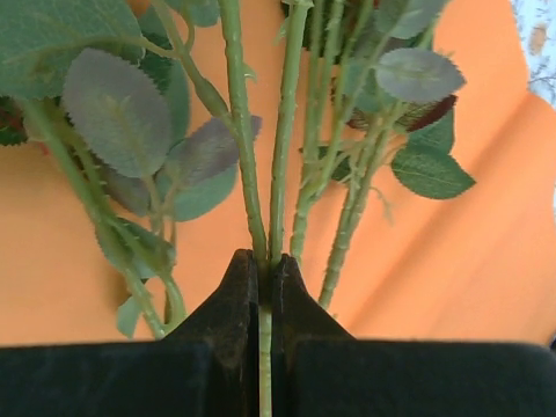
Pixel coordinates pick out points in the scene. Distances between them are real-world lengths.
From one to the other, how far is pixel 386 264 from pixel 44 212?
0.181 metres

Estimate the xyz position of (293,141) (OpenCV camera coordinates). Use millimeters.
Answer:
(7, -29, 198)

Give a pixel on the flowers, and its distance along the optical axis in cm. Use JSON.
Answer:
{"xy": [117, 112], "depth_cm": 11.5}

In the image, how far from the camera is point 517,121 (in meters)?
0.308

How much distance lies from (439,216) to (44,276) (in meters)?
0.221

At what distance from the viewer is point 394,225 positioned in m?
0.255

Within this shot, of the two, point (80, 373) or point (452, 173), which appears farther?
point (452, 173)

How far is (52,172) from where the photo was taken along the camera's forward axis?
14.2cm

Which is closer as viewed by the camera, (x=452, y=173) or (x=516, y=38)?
(x=452, y=173)

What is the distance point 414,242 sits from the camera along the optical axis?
0.271m

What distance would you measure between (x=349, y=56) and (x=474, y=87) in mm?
132

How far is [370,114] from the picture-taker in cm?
19.7

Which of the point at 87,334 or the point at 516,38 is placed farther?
the point at 516,38

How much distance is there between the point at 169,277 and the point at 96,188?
0.129 ft

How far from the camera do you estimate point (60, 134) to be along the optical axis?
0.406ft

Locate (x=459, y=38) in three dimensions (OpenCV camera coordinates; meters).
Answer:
(0.100, -0.093, 0.250)

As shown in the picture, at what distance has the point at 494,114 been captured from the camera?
0.289m

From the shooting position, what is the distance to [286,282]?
11.4cm
